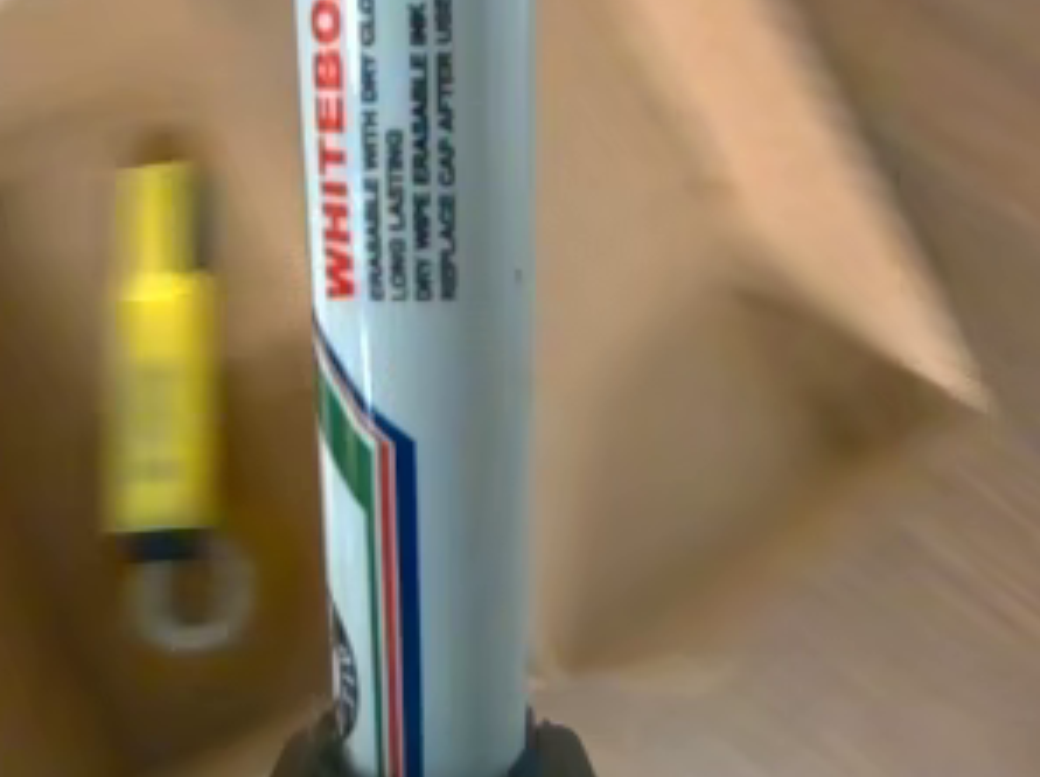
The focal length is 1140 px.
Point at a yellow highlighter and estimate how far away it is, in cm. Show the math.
Position in the image: (190, 596)
Edge pixels: (133, 165), (190, 648)
Span in pixels = √((190 − 133)² + (648 − 165)²) = 486 px
Real span ≈ 14.9 cm
Depth = focal length × real span / span in pixels = 1140 × 14.9 / 486 = 35.0 cm
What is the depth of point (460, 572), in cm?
7.3
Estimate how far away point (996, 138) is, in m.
0.339
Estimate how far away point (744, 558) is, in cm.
34.1
